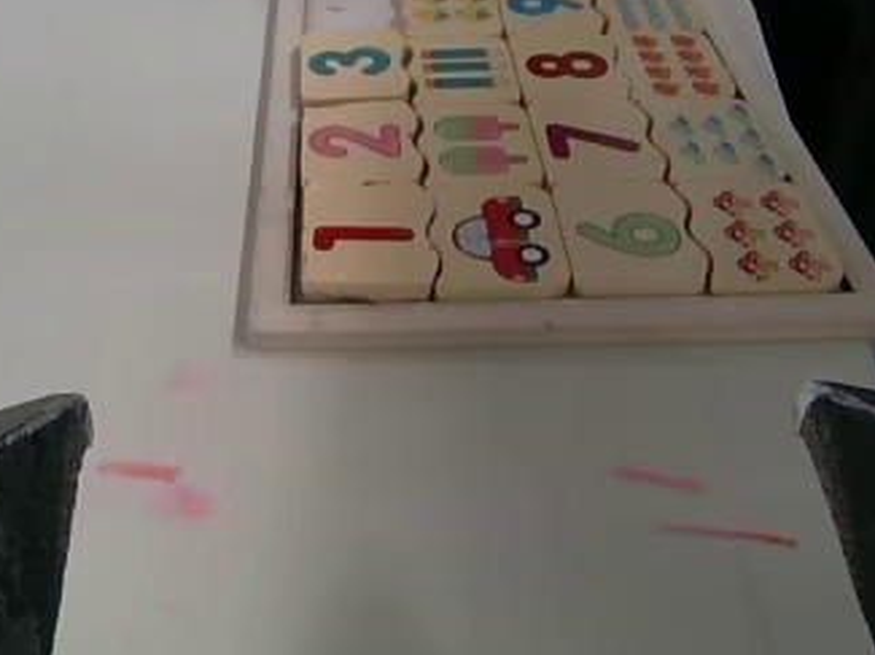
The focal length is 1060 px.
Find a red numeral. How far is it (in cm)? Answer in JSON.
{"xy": [327, 235], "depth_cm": 22.5}
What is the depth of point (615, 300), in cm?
21.2
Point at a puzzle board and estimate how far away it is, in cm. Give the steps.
Position in the image: (518, 141)
Edges: (259, 140), (792, 132)
Apparent span = √((792 - 259)² + (140 - 132)²) = 533 px
True span ≈ 13.0 cm
Depth = focal length · true span / apparent span = 1060 · 13.0 / 533 = 25.9 cm
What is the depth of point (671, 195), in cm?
23.5
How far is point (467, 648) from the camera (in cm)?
15.7
